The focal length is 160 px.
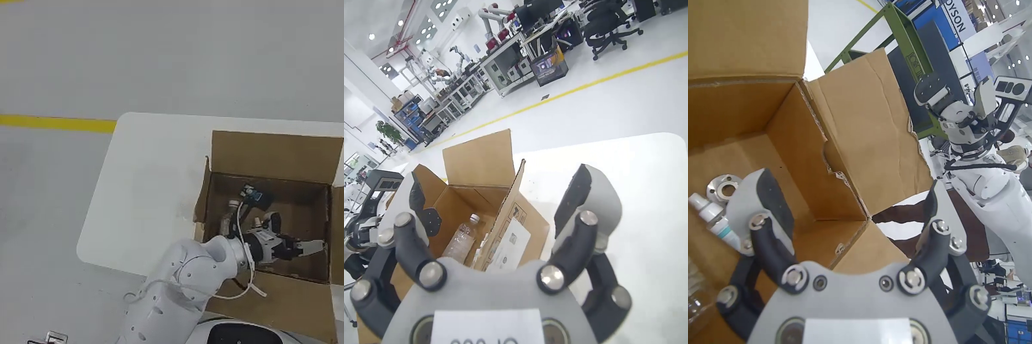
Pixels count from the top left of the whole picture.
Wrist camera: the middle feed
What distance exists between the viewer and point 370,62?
4479mm

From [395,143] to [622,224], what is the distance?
24.644 ft

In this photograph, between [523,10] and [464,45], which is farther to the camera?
[464,45]

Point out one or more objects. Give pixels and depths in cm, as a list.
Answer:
- bottle (460, 240): 47.7 cm
- box (478, 163): 38.4 cm

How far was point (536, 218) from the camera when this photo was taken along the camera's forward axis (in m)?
0.362

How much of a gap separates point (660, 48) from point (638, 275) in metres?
2.425

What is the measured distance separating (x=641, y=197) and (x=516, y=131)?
6.595ft

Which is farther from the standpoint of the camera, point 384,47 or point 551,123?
point 384,47

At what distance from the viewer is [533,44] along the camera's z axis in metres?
2.688

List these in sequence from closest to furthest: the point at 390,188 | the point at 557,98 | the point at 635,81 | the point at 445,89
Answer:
the point at 390,188, the point at 635,81, the point at 557,98, the point at 445,89

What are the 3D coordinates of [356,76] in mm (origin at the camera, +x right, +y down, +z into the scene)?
(-5162, -3093, 4236)

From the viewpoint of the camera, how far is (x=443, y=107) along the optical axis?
4.772m

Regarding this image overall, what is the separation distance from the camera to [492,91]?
476.2cm

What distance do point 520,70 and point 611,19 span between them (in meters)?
1.667

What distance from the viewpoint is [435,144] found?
4529 mm

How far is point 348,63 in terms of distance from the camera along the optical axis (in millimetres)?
4023

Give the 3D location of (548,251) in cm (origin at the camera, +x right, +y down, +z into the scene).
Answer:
(7.3, 18.0, 37.7)

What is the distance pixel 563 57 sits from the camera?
8.341 ft
